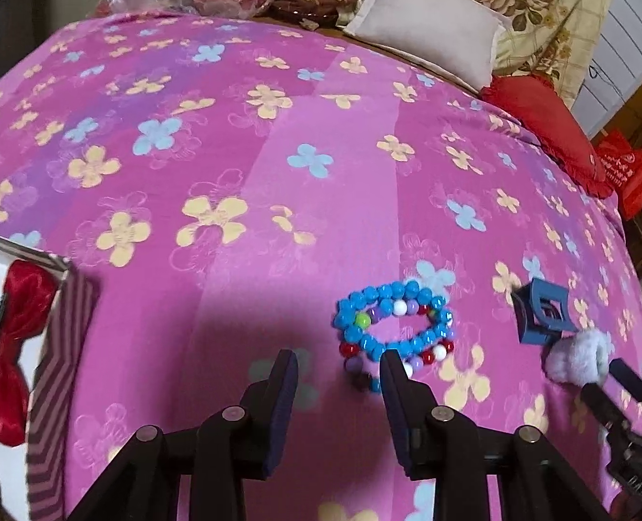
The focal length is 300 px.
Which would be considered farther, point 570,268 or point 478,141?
point 478,141

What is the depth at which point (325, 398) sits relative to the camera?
138 mm

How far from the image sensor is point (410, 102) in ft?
0.991

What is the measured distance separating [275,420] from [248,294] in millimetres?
90

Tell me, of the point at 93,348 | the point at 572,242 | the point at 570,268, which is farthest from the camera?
the point at 572,242

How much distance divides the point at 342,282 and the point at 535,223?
10.89 inches

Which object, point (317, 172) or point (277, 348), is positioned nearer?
point (277, 348)

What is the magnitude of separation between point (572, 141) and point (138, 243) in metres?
0.796

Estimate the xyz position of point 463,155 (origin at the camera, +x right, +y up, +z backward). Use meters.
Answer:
(0.167, 0.129, -0.306)

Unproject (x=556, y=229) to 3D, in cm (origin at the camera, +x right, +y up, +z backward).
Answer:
(31.3, 4.8, -30.2)

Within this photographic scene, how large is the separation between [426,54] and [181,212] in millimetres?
700

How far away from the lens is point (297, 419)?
0.130m

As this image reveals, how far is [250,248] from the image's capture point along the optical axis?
0.171 metres

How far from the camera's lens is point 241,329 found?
14.6cm

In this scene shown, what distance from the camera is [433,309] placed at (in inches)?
6.69

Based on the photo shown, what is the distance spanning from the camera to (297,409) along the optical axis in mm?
132

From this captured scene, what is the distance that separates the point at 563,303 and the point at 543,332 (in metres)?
0.040

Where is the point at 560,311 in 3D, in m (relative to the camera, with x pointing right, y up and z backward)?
(0.211, -0.041, -0.194)

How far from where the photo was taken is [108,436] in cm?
9.7

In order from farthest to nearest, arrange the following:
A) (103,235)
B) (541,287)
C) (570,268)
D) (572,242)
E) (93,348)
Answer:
(572,242)
(570,268)
(541,287)
(103,235)
(93,348)

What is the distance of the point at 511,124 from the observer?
37.8cm

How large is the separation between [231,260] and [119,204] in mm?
93

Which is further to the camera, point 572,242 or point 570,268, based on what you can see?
point 572,242
